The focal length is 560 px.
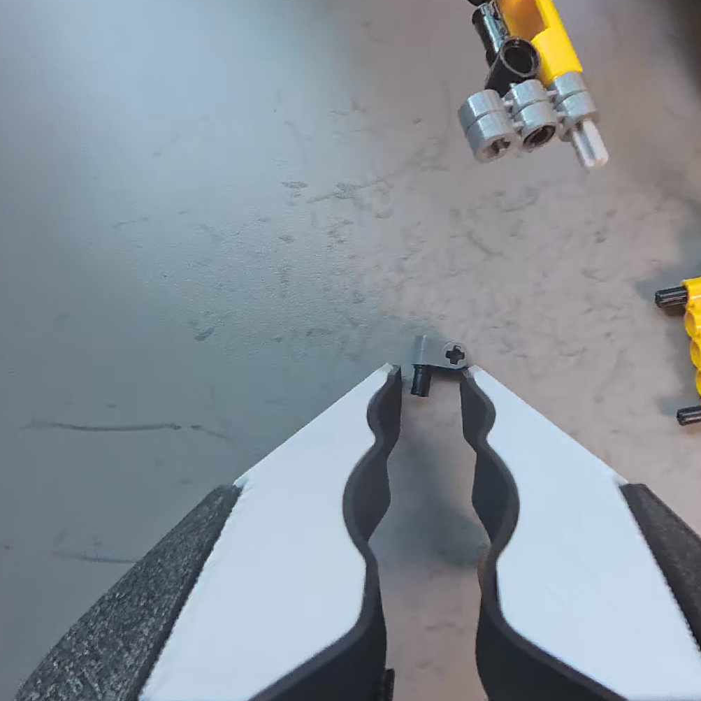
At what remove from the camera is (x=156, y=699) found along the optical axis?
0.204ft

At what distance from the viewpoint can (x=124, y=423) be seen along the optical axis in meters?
0.17

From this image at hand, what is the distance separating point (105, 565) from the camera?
0.16 m

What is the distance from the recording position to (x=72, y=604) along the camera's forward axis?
0.16m

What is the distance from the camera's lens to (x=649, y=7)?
16.2 cm

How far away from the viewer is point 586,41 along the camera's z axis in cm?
16.4
